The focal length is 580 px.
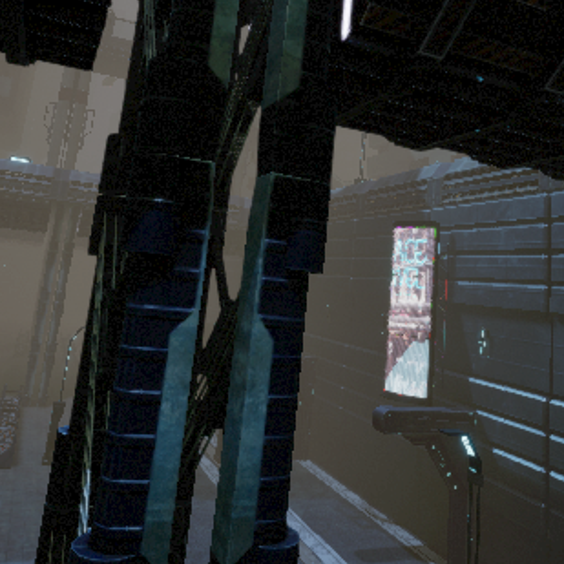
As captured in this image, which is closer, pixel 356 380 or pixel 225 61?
pixel 225 61

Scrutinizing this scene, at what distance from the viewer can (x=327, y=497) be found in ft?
86.9

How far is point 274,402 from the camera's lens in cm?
406

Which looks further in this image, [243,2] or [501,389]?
[501,389]

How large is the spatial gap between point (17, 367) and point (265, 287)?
4963 cm

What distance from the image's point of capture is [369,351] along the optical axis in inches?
1059

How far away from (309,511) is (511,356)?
1035cm

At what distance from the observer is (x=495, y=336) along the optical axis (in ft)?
65.4

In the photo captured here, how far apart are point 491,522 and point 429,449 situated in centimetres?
278

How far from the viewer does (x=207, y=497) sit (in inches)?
986

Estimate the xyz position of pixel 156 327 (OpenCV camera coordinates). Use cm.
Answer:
(-77, 24, 375)

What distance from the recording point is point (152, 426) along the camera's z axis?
12.4 feet

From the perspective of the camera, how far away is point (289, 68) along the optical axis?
4.00 m

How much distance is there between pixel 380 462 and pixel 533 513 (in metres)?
8.40

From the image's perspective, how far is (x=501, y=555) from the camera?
1950 cm

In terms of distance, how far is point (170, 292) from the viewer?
3766 millimetres

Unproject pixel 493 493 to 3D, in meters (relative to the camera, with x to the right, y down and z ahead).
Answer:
(6.53, 6.19, 19.55)

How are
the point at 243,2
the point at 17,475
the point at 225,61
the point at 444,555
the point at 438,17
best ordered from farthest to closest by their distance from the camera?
the point at 17,475 → the point at 444,555 → the point at 243,2 → the point at 438,17 → the point at 225,61

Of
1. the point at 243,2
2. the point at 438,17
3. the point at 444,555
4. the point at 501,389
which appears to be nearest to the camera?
the point at 438,17

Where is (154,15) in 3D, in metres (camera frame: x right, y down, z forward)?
(-1.08, -2.26, 4.60)

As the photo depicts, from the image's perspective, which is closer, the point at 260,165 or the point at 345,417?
the point at 260,165

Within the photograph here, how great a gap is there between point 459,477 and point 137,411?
18.4 meters

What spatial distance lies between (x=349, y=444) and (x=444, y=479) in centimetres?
845
